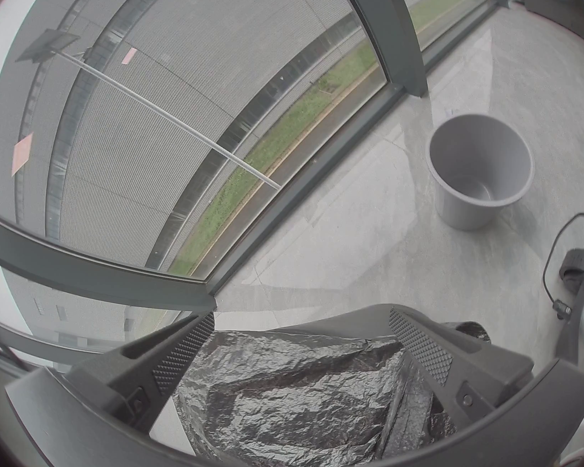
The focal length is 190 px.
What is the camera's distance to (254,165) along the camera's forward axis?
674 mm

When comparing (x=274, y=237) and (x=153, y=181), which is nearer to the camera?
(x=153, y=181)

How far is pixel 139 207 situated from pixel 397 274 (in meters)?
0.890

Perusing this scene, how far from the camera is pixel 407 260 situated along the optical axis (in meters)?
0.476

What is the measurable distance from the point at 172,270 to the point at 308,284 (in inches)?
26.95

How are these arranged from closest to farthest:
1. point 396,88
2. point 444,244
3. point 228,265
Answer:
point 444,244, point 396,88, point 228,265

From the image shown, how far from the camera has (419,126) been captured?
52.9cm

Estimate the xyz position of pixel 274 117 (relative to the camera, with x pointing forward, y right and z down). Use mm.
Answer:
(572, -66, -403)

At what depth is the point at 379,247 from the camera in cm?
53.5

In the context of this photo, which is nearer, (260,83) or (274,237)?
(260,83)

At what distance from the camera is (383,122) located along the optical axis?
2.058ft

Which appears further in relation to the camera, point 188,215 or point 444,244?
point 188,215

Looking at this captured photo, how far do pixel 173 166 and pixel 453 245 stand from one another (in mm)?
889

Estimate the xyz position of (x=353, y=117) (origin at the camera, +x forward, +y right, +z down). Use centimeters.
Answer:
(67.0, 26.1, -49.1)

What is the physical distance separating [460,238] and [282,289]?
63.2 cm

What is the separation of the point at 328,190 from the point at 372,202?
191 millimetres

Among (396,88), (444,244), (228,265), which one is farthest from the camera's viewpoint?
(228,265)

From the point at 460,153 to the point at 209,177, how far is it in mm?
789

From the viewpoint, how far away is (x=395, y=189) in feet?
1.786

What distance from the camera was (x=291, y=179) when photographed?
0.784m

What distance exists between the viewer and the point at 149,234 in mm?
649

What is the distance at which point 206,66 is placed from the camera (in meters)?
0.366

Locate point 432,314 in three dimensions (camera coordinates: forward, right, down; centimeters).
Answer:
(39.6, 37.0, 22.5)
